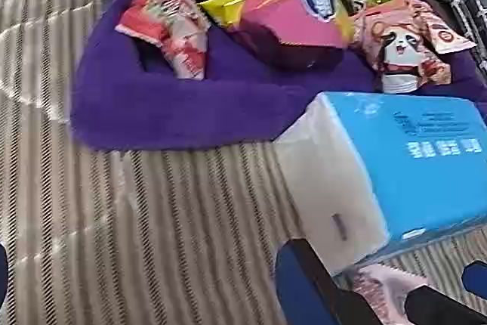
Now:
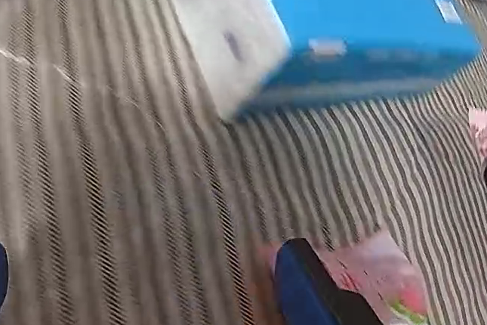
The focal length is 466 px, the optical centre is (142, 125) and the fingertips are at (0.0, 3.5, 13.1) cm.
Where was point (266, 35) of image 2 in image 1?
[369, 225]
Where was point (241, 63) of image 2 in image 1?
[345, 242]
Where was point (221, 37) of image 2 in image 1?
[329, 216]
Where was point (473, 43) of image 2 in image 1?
out of view
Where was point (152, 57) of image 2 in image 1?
[269, 224]
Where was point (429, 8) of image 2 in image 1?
[484, 171]
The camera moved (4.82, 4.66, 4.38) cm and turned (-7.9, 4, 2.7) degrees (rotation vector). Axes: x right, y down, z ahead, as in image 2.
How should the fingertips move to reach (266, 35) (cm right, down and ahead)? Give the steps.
Same point in image 1: (369, 225)
Lens distortion: too large to triangulate
Depth ≈ 16.2 cm
Right of the camera ≈ 4.5 cm
Down from the camera ≈ -3.3 cm
Offset = (right, down, depth) − fingertips = (4.5, -3.3, 16.2) − (0.0, 3.5, 13.1) = (4.5, -6.8, 3.1) cm
Is that point where the fingertips would close? no
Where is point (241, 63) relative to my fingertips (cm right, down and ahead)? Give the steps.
Same point in image 1: (345, 242)
Lens distortion: too large to triangulate
Depth ≈ 17.8 cm
Right of the camera = (x − centre x) × depth / focal length = (241 − 142) × 17.8 / 466 = 3.8 cm
Down from the camera = (y − centre y) × depth / focal length = (63 − 125) × 17.8 / 466 = -2.4 cm
Offset = (right, down, depth) − fingertips = (3.8, -2.4, 17.8) − (0.0, 3.5, 13.1) = (3.8, -5.9, 4.7) cm
Is that point where the fingertips would close? no
